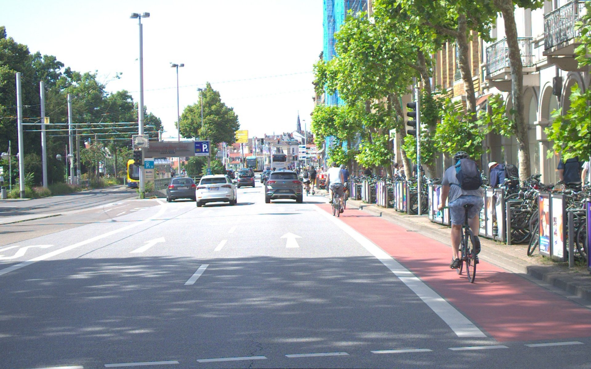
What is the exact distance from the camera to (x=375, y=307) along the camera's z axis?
1122 cm

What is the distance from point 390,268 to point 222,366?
302 inches

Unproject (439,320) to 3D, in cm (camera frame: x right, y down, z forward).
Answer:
(144, 136, 1038)

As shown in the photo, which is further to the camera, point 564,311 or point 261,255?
point 261,255

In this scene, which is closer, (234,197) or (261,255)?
(261,255)

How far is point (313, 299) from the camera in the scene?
39.4 feet

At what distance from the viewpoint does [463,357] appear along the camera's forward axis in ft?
27.6

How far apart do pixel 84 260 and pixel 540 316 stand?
9.83 m

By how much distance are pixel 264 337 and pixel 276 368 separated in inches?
59.3

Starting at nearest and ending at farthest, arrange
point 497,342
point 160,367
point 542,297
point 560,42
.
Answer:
point 160,367
point 497,342
point 542,297
point 560,42

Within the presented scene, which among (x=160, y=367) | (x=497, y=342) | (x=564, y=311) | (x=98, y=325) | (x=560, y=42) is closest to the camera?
(x=160, y=367)

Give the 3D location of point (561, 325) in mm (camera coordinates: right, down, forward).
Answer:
(2547, 1369, 10024)

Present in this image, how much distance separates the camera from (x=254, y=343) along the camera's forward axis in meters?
8.96

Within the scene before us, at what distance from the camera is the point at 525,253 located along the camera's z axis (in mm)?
16723

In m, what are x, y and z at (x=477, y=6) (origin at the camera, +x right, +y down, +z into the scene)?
(4.96, -4.69, 28.51)

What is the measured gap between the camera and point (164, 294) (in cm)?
1281

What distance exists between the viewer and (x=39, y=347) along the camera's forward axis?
8885 mm

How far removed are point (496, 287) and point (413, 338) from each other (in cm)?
407

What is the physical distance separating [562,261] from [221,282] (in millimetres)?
4913

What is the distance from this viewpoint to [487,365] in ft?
26.4

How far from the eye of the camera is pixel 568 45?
27155 millimetres

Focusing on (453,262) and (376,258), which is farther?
(376,258)

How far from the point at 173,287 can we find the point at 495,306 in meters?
4.27
